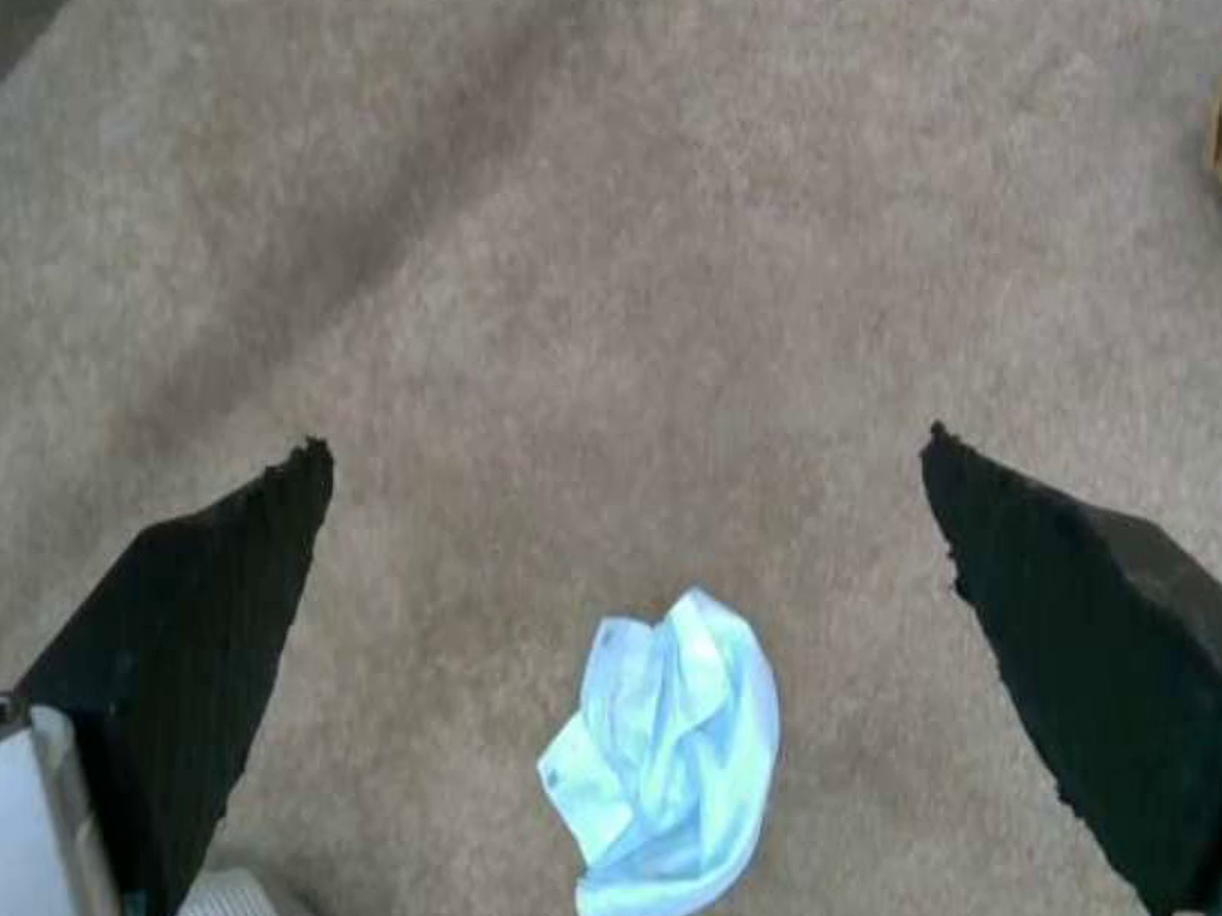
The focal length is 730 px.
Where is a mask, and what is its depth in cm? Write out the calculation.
Pixel: (669, 763)
Endpoints: (547, 795), (780, 730)
Apparent size = √((780 − 547)² + (795 − 730)²) = 242 px
Actual size ≈ 11.3 cm
Distance from the camera = focal length × actual size ÷ apparent size = 730 × 11.3 ÷ 242 = 34.1 cm
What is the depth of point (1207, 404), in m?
0.28
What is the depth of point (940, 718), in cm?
29.8
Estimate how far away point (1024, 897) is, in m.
0.28
